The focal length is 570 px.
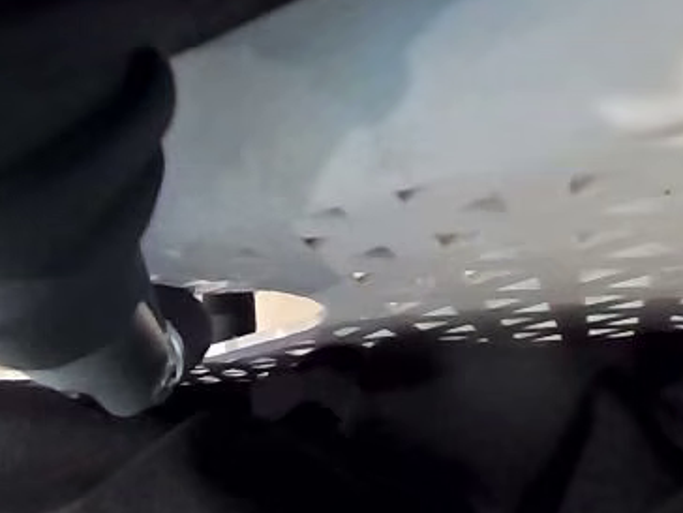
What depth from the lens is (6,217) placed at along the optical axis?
4.7 cm

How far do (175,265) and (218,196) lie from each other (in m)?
0.03

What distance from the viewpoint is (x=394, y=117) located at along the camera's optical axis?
0.07 metres

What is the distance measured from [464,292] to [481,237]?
0.03 meters

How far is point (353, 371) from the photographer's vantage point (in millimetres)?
173

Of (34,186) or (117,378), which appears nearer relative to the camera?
(34,186)

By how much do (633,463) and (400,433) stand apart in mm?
59

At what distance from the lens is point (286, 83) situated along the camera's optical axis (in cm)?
6.6

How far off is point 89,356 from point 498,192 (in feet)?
0.20

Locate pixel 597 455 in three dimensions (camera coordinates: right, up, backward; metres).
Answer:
(0.066, -0.052, -0.156)

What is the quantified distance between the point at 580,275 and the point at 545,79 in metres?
0.07

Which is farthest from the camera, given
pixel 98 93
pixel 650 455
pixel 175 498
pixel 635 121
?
pixel 650 455

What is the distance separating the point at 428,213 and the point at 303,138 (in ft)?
0.08

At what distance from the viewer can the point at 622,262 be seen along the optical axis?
11.3 cm

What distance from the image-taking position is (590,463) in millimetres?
155

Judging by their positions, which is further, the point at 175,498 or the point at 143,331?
the point at 175,498

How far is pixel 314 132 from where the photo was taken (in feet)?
0.23

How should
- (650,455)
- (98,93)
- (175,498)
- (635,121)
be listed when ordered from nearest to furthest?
(98,93), (635,121), (175,498), (650,455)

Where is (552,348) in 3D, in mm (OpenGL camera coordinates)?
(60, -27, -170)

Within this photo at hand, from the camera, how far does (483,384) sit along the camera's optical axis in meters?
0.17

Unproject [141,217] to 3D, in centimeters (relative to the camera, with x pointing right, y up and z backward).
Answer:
(-2.3, 0.4, -6.2)

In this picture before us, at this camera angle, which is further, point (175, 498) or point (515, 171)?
point (175, 498)

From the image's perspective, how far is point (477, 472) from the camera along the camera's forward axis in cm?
15.3
